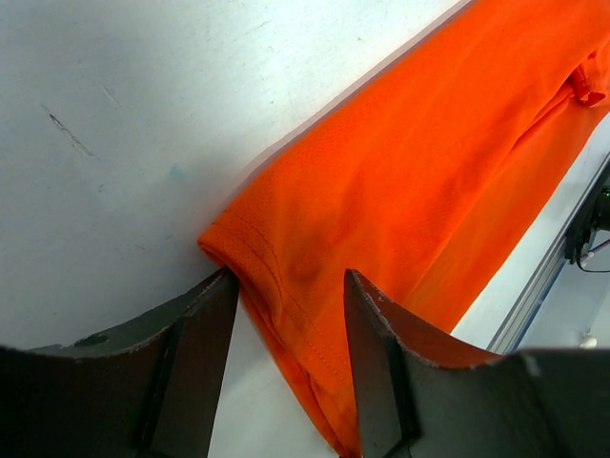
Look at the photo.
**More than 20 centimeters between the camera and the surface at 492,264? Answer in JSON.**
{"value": true}

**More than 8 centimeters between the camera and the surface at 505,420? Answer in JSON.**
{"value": false}

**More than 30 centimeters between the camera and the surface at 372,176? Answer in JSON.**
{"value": false}

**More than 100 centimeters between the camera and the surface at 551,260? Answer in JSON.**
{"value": false}

